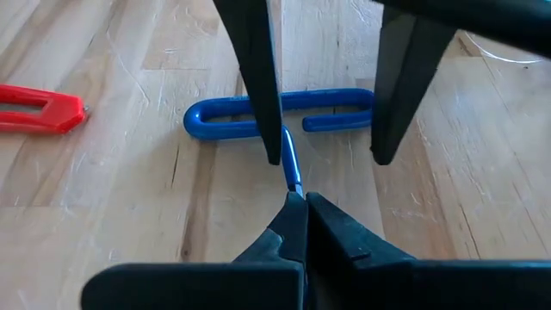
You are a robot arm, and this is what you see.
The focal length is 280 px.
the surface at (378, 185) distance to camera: 0.133 m.
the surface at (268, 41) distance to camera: 0.086 m.
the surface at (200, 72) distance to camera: 0.169 m.
